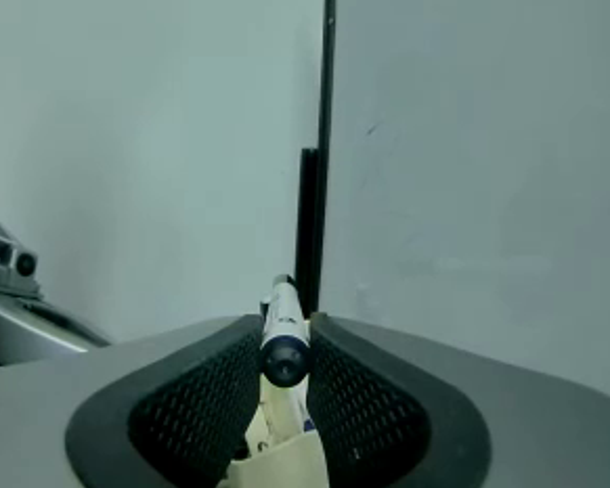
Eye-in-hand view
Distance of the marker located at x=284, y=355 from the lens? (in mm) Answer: approximately 112mm
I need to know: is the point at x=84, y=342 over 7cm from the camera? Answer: yes
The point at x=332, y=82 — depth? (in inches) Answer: approximately 9.3in
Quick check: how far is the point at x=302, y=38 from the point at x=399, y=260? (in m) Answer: approximately 0.634m
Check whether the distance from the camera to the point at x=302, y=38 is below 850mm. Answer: yes
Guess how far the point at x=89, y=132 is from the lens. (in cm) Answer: approximately 53.2cm
